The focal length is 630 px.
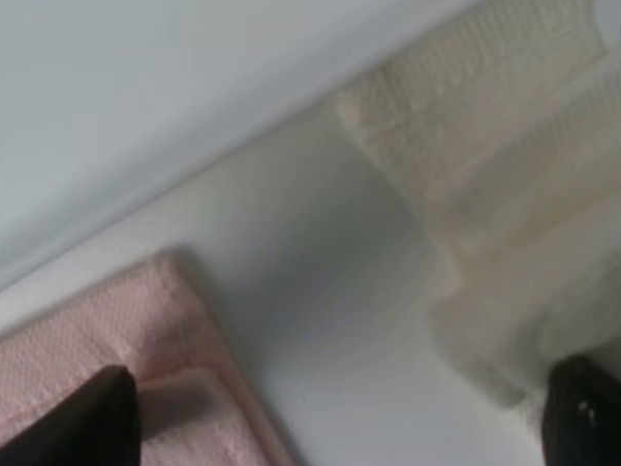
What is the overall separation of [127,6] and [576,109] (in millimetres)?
78

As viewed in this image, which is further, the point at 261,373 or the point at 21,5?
the point at 261,373

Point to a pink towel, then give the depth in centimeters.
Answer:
(64, 342), 12.3 centimeters

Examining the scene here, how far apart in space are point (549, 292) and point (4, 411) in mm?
108

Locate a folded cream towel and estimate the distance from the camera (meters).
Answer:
(499,157), 0.111 meters

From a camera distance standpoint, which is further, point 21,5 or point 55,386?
point 55,386

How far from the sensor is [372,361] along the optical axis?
0.408 ft

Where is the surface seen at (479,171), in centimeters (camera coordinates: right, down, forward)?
(3.0, -1.1, 11.2)

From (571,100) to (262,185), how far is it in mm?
55

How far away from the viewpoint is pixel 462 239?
0.382ft

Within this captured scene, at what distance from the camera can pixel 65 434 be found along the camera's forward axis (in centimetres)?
8.3

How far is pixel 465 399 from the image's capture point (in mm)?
126

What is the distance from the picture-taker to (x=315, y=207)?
115mm

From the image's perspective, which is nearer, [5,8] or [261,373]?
[5,8]

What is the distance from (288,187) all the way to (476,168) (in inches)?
1.33

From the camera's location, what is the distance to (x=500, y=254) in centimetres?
11.8

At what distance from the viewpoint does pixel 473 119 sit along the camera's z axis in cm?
11.0

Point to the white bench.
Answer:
[322, 301]

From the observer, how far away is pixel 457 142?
11.1 cm

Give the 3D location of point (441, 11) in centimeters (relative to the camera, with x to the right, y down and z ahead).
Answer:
(2.2, -3.6, 10.4)
